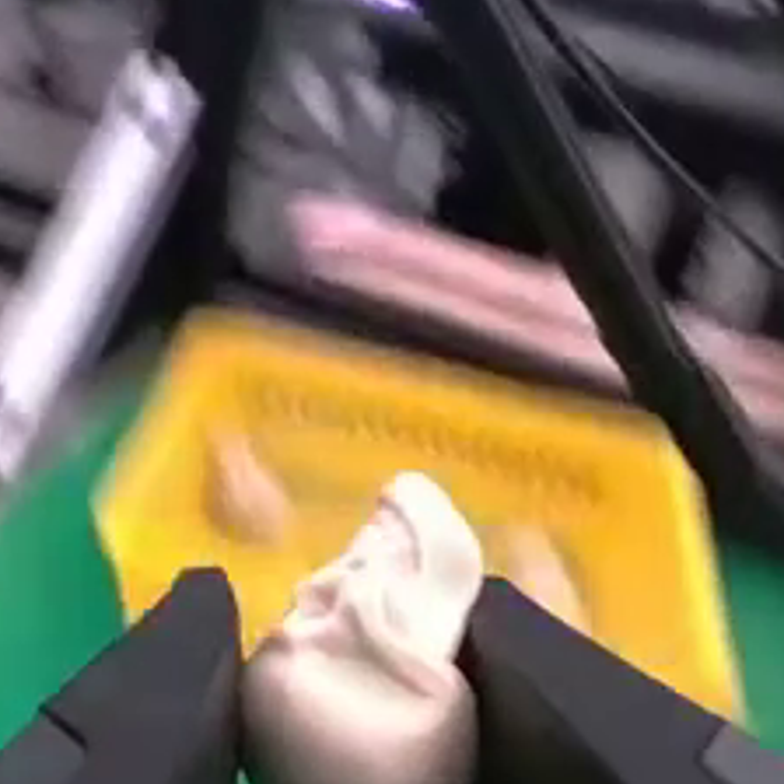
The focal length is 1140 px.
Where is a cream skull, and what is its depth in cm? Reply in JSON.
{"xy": [372, 715], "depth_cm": 8.5}
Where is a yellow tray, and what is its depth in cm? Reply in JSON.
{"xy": [421, 421], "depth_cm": 36.1}
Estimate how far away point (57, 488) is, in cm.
38.5
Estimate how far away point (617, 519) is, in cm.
34.5
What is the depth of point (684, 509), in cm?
31.7
